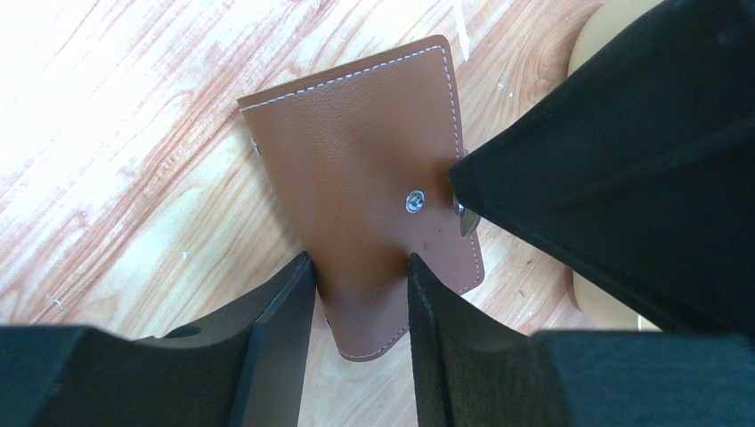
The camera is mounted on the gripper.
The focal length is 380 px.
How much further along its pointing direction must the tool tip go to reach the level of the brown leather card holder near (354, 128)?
Around 1.5 cm forward.
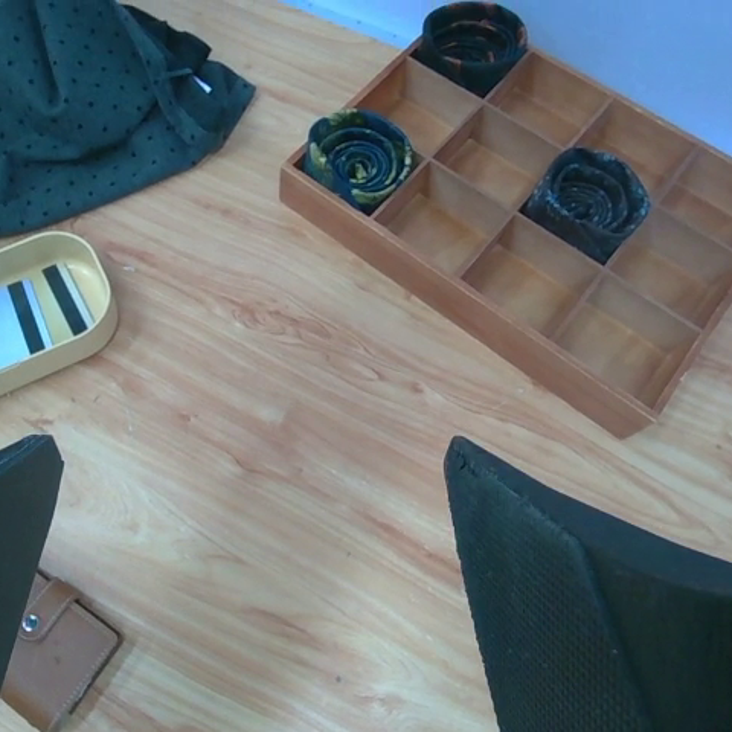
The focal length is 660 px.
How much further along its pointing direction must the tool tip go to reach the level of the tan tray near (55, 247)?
Around 34.3 cm forward.
